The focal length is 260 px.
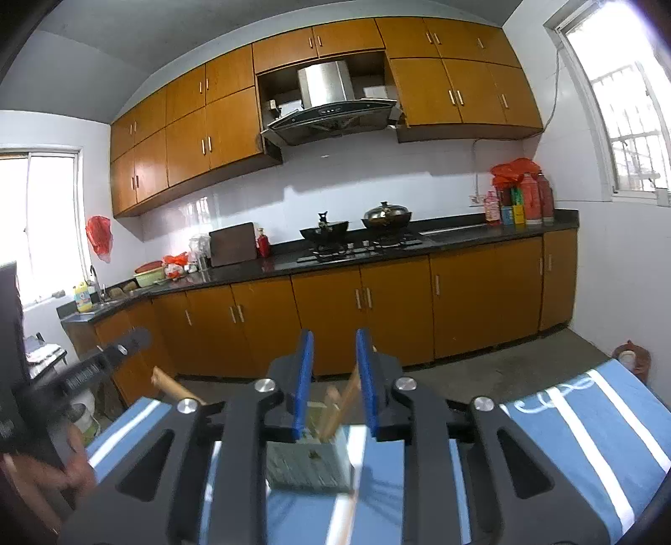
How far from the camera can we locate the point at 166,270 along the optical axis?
192.5 cm

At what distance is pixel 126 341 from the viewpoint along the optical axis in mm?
157

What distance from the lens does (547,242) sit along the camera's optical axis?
1.200m

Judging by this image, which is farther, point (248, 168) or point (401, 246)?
point (248, 168)

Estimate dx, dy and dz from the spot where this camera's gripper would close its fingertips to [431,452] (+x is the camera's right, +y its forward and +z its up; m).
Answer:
(0.023, -0.080, -0.008)

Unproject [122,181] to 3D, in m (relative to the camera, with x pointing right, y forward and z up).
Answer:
(-1.891, 1.605, 0.824)

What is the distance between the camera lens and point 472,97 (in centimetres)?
124.1

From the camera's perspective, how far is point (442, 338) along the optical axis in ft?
4.650

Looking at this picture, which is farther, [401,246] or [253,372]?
[253,372]

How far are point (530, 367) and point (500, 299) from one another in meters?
0.483

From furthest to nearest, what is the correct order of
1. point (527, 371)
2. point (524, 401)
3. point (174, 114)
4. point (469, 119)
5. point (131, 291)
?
point (131, 291)
point (174, 114)
point (469, 119)
point (527, 371)
point (524, 401)

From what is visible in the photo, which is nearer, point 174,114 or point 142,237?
point 174,114

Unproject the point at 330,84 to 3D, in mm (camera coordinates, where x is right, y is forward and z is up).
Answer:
(-24, 1378, 1262)

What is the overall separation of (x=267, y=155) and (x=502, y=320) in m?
1.865

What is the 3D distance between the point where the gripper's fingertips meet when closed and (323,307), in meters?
1.320

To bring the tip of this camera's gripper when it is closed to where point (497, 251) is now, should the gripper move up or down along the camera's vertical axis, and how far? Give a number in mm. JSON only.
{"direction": "up", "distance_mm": 165}

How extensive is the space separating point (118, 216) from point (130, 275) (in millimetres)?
584

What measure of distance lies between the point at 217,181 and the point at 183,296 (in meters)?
0.958

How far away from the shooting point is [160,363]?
1.545m

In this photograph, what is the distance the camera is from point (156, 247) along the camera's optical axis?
6.940ft

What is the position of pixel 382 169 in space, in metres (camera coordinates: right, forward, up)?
(0.355, 1.776, 0.769)

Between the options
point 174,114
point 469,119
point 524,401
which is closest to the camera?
point 524,401

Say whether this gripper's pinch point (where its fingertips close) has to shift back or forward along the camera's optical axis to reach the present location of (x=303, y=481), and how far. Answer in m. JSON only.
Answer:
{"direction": "forward", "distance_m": 0.140}

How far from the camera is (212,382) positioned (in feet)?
5.533

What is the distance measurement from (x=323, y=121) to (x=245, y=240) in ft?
3.516

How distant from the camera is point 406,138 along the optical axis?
1626mm

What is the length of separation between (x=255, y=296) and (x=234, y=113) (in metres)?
1.247
